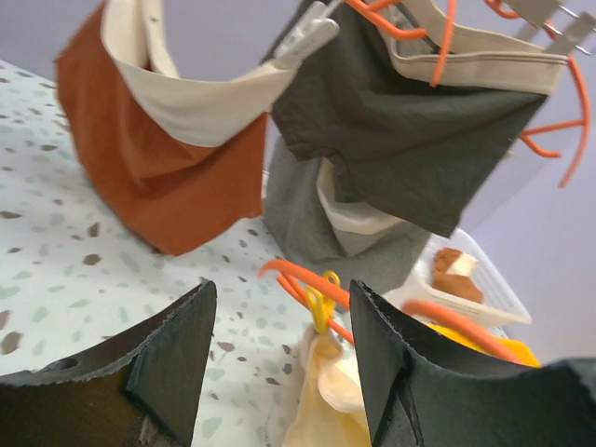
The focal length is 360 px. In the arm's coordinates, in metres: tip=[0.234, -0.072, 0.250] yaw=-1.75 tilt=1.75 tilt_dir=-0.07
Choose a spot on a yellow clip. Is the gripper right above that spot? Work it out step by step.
Yellow clip: pixel (321, 302)
Spot straight below the gripper: below the picture
Gap right in the picture: about 0.092 m
Gap up in the picture: about 0.111 m
Picture right, in the arm's axes = (cos(yaw), sin(yaw)) = (cos(-1.75), sin(-1.75)) = (-0.178, -0.984)
Picture up, in the arm's axes = (-sin(yaw), cos(yaw)) = (0.984, -0.178)
Move = gap right * picture right + gap up * picture up = 0.092 * (-0.178, -0.984) + 0.111 * (0.984, -0.178) = (0.093, -0.110) m
Goal = tip + move = (0.234, -0.072) + (0.093, -0.110) = (0.327, -0.182) m
Distance to move = sqrt(0.093^2 + (-0.110)^2) = 0.144 m
Lined up (within 0.02 m)? 0.144 >= 0.02, so no
